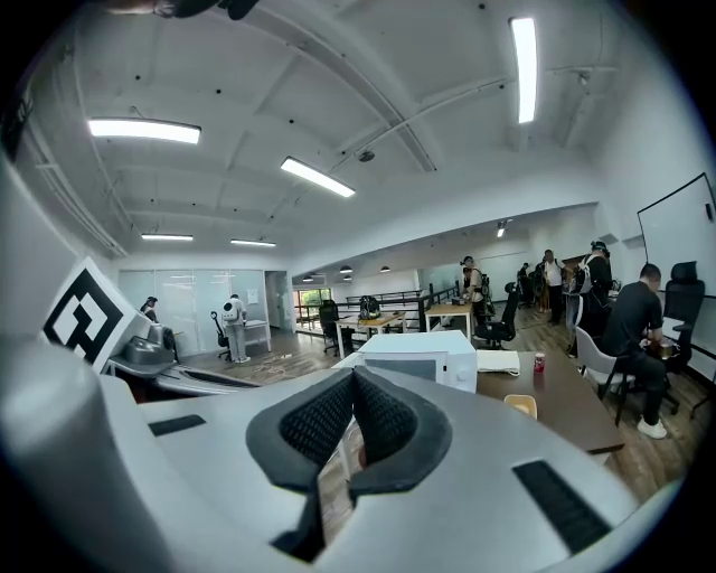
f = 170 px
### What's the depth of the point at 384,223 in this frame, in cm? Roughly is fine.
The depth is 351 cm.

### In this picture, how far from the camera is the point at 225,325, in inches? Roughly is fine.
That's 115 in.

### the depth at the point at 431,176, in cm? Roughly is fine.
Estimated at 281 cm.

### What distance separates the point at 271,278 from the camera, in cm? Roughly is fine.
That's 553 cm.

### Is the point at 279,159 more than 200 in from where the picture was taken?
No

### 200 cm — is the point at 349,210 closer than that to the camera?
No

